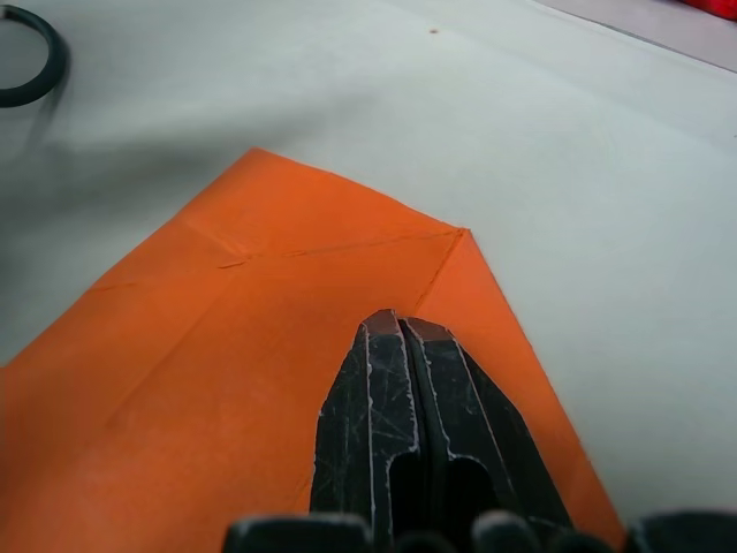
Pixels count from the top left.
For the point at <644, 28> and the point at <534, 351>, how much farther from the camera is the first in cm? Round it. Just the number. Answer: 9
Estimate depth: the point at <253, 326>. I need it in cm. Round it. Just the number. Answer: 11
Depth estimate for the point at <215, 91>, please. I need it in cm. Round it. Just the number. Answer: 17
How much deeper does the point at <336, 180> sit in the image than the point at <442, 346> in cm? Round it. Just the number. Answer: 6
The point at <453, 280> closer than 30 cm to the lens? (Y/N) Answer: Y
